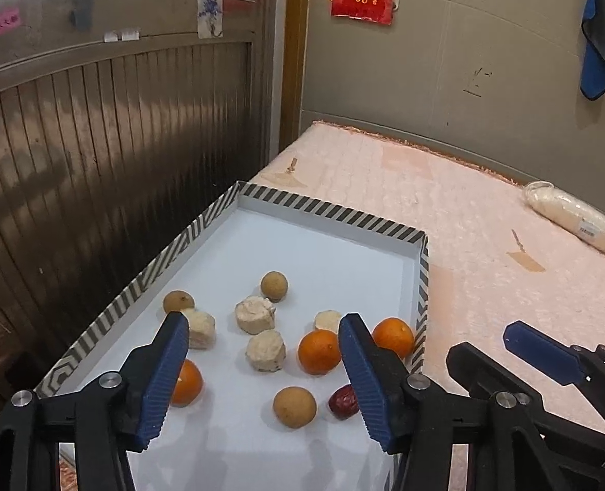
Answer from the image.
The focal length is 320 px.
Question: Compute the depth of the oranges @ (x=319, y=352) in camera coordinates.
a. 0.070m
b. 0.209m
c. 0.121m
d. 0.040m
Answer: b.

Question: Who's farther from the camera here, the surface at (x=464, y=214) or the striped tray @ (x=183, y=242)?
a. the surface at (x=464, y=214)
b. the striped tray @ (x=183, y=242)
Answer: a.

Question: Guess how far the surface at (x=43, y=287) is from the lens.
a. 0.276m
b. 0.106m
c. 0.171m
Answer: a.

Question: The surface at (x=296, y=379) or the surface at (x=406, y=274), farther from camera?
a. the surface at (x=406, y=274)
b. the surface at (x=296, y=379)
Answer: a.

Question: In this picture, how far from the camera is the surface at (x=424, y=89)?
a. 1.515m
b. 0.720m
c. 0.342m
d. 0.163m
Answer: b.

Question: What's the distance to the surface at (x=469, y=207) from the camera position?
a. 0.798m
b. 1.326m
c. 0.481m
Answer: c.

